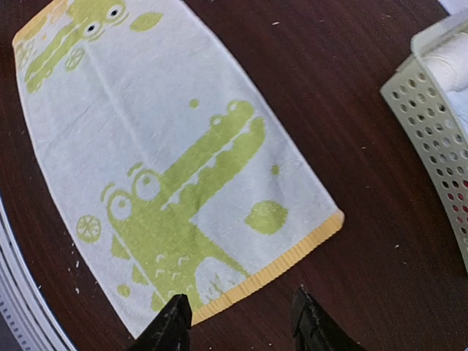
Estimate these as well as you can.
- jaws-to-basket seen at column 431, row 123 translation: 16.9 cm to the right, 6.0 cm up and 11.0 cm forward
